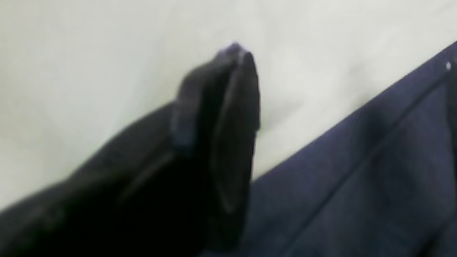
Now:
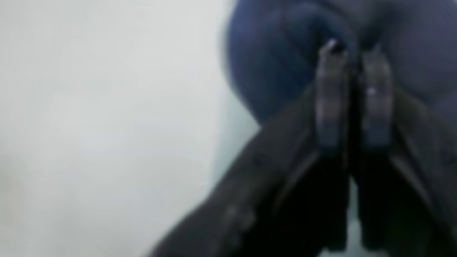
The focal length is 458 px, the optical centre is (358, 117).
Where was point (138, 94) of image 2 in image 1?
out of view
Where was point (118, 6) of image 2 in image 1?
out of view
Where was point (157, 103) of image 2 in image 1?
out of view
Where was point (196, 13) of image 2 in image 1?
out of view
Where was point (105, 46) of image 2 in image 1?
out of view
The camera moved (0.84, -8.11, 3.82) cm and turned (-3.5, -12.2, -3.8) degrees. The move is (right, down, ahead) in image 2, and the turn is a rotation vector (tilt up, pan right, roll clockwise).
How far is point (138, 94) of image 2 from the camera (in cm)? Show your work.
Same point in image 1: out of view, so can't triangulate
Depth by eye ≈ 17.9 cm
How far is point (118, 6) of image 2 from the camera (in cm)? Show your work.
Same point in image 1: out of view, so can't triangulate
Depth by eye ≈ 18.5 cm
